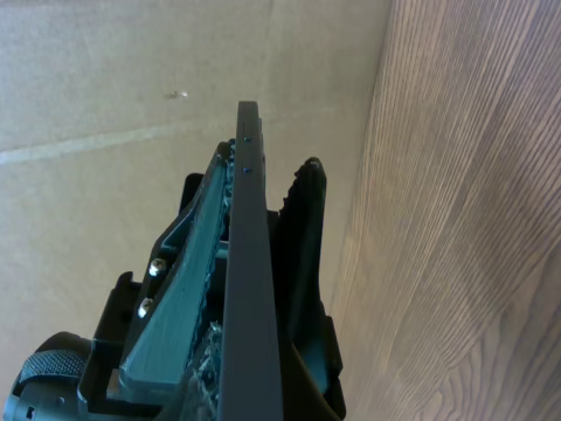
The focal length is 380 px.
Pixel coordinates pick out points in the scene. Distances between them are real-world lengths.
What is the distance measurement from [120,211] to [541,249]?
423 millimetres

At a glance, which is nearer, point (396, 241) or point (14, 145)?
point (14, 145)

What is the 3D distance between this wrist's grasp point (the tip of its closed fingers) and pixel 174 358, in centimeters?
4.2

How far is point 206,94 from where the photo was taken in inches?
15.41

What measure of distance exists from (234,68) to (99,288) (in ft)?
1.177

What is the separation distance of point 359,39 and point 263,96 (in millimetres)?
118

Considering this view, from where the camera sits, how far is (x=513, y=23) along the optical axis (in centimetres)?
27.5

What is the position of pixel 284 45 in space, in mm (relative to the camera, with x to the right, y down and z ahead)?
(4, -168, 386)

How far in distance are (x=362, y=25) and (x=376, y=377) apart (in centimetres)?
55.0

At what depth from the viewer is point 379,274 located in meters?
0.557

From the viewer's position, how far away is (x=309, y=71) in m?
0.414

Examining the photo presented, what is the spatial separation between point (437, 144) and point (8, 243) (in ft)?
1.598

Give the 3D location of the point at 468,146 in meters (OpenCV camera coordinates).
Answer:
(0.165, -0.056, 0.342)

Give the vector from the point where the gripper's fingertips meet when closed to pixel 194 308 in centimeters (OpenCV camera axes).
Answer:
(-2.2, -0.4, 2.3)

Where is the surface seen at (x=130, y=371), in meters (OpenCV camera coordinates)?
(-0.050, 0.053, 0.122)

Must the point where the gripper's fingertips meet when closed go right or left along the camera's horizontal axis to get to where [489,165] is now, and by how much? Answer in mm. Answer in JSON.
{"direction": "right", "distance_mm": 180}

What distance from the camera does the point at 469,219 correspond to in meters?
0.362

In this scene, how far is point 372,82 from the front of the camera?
45.0 centimetres

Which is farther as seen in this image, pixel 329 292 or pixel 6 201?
pixel 329 292

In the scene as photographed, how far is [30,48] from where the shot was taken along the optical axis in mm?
309

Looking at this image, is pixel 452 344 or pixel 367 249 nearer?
pixel 452 344

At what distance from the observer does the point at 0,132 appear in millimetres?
344

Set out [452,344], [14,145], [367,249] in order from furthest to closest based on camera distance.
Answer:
[367,249] > [452,344] > [14,145]

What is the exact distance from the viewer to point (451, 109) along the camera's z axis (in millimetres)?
349

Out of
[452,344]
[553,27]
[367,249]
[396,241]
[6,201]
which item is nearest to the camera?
[553,27]

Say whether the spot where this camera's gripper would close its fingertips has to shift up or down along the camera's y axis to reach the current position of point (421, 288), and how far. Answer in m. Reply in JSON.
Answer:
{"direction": "down", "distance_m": 0.059}

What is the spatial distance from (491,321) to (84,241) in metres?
0.460
